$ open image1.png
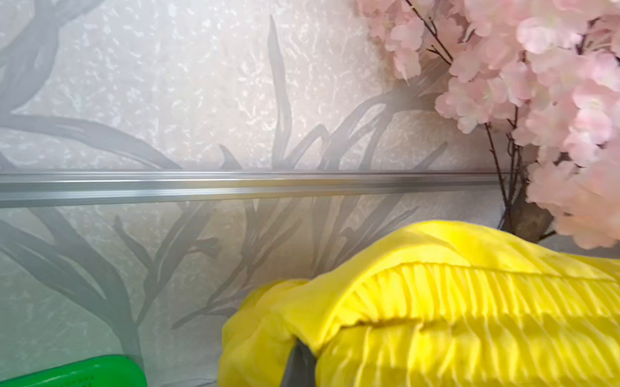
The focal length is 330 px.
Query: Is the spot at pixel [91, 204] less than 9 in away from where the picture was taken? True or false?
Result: false
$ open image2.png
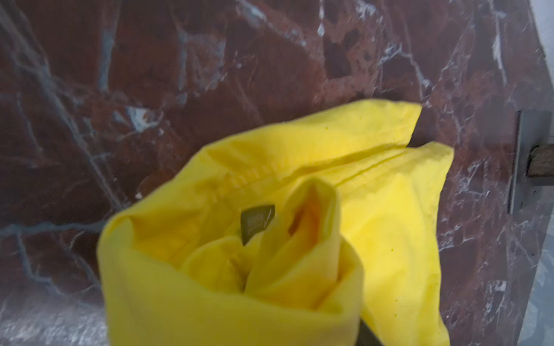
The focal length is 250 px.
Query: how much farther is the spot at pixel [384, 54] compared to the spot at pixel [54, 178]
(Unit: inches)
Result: 4.1
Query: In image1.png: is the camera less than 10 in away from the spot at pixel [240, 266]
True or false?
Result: false
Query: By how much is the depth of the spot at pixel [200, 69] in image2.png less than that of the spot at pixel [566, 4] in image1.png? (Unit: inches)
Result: 5.4
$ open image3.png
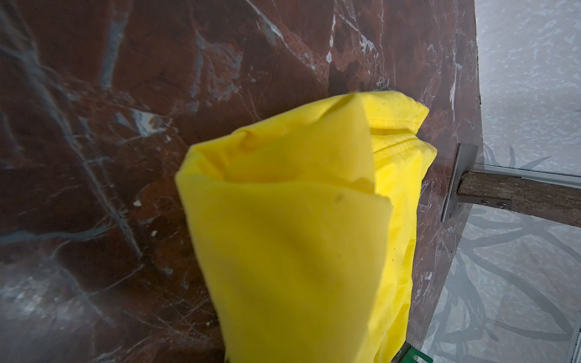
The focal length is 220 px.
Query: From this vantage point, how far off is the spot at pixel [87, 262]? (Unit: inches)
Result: 3.4
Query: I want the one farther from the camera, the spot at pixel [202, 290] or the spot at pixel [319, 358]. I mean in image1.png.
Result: spot at pixel [202, 290]
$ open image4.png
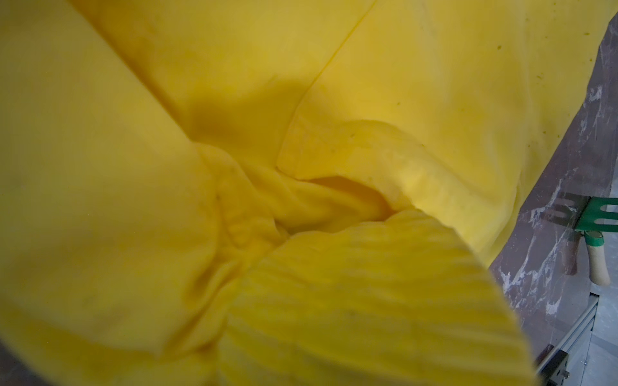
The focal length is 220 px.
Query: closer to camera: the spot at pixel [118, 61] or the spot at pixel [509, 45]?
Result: spot at pixel [118, 61]
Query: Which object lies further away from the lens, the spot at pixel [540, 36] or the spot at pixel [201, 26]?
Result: spot at pixel [540, 36]
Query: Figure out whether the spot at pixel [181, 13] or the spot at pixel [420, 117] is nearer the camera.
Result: spot at pixel [181, 13]
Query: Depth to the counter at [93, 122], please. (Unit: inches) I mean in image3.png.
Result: 3.1
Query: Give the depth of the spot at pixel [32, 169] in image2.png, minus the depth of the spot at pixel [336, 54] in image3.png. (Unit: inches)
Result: -2.4
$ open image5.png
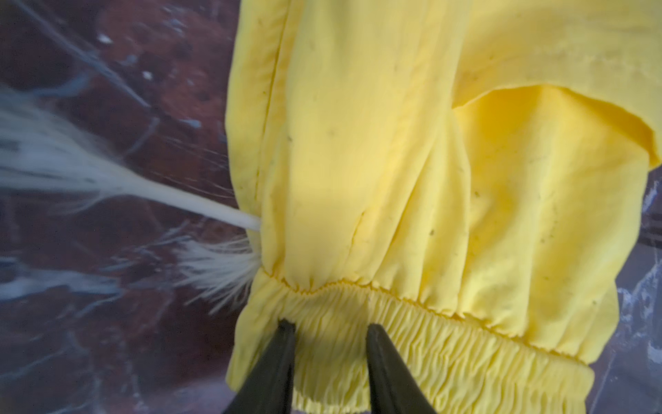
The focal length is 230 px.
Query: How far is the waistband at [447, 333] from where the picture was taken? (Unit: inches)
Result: 4.1
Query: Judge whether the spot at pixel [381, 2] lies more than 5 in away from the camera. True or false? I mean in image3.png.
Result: true
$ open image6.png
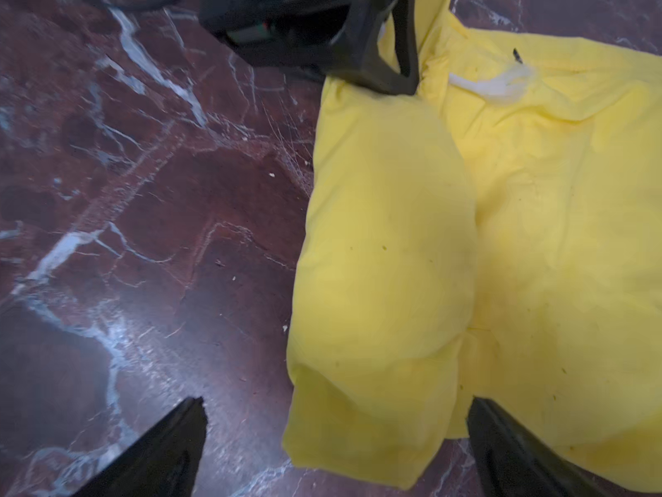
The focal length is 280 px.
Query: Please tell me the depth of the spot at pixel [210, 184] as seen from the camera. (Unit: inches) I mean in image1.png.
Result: 17.6
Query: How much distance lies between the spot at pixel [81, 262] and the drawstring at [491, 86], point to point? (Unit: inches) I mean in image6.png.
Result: 11.6
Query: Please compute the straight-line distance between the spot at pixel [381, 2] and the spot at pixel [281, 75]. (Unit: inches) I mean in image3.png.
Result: 4.7
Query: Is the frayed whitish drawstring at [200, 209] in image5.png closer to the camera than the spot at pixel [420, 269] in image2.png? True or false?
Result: true
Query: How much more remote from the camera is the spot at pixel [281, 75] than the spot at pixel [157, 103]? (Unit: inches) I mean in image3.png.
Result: 1.5
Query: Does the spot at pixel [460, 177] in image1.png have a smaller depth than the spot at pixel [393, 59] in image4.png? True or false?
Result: false
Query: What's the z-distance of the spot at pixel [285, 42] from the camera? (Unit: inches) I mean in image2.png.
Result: 5.9
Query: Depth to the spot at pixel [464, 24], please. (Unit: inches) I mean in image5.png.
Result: 3.6
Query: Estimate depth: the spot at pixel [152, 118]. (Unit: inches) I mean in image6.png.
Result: 7.6
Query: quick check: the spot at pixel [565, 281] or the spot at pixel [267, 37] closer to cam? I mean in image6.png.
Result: spot at pixel [267, 37]
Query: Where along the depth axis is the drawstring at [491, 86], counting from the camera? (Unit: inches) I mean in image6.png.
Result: 7.9
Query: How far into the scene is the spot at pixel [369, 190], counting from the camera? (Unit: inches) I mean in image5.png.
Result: 3.7
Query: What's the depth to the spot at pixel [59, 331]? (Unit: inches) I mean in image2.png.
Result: 3.9
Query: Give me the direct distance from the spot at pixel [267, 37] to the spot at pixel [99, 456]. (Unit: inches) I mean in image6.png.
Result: 8.7
